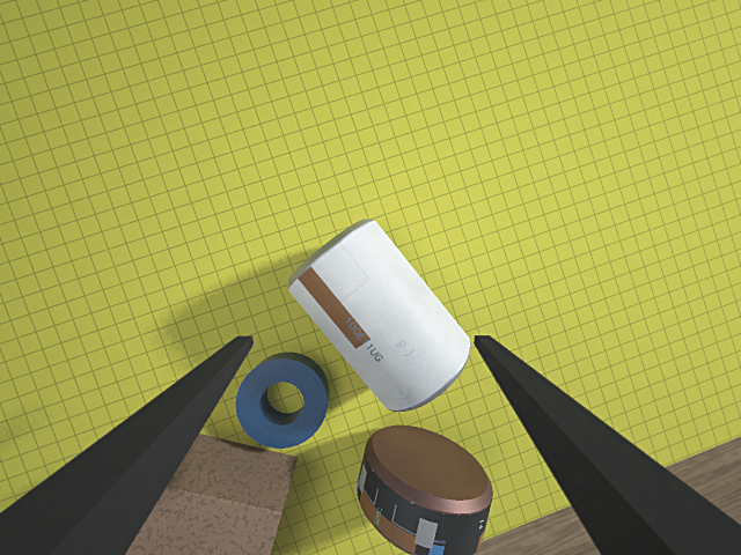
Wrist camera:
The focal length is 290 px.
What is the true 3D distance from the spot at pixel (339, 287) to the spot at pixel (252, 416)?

129 mm.

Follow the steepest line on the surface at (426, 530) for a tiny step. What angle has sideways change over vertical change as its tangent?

79°.

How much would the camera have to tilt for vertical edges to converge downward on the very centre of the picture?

3°.

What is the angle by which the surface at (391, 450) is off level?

90°.

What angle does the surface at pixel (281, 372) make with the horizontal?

0°.

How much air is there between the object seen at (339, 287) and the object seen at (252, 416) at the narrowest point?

30 mm.

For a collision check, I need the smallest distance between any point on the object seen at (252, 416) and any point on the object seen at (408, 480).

35 mm.

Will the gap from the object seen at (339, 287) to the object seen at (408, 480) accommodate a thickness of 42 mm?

No.

